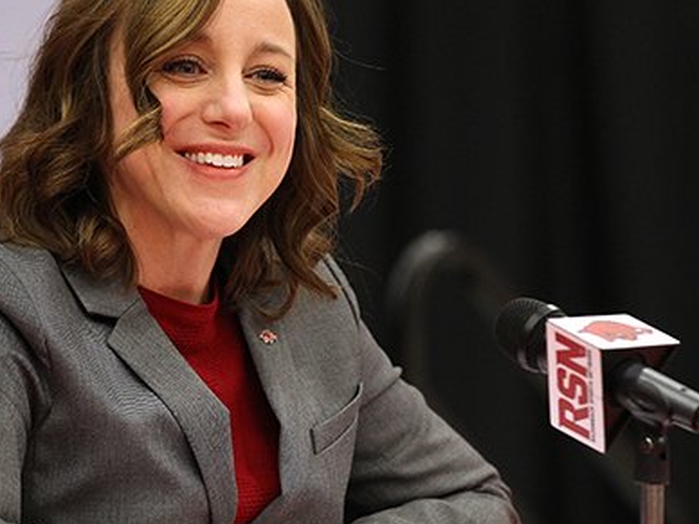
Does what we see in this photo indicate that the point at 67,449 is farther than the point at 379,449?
No

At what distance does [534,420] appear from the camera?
33.4ft

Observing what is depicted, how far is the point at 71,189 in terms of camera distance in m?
4.88

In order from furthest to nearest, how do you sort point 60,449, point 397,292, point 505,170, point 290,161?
1. point 505,170
2. point 397,292
3. point 290,161
4. point 60,449

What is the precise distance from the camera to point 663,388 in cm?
355

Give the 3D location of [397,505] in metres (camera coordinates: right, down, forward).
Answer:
(0.07, 0.35, 5.33)

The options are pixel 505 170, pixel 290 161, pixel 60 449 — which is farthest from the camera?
pixel 505 170

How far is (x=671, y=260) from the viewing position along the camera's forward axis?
10.3m

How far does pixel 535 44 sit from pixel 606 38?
0.19 meters

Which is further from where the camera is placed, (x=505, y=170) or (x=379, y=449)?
(x=505, y=170)

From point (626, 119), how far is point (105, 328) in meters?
5.58

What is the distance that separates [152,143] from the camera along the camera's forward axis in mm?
4725

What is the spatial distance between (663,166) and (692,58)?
1.03ft

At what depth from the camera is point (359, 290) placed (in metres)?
9.77

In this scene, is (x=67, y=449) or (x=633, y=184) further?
(x=633, y=184)

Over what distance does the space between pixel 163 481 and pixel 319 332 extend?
0.79 metres

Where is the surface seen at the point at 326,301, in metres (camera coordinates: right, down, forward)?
(-0.03, 0.06, 5.44)

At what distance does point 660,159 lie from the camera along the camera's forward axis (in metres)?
10.2

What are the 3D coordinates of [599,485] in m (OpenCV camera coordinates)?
(0.69, 0.62, 10.26)

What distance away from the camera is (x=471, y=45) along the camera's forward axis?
9.85m

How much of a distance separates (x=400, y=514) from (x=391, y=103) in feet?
15.3

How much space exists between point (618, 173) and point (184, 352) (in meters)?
5.23

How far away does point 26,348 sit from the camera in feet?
14.7
